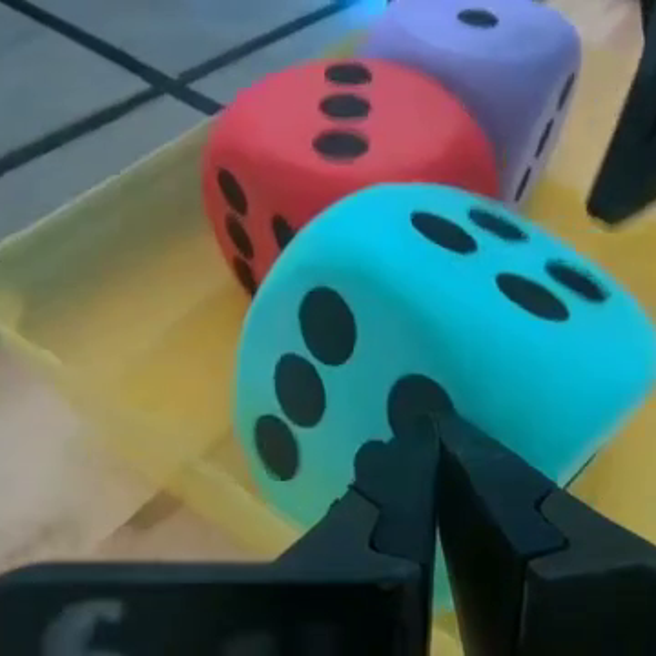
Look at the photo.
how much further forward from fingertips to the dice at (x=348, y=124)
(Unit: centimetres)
Around 9.6 centimetres
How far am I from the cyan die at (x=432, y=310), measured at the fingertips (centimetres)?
Around 2.3 centimetres
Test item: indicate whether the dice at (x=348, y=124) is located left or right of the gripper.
Left
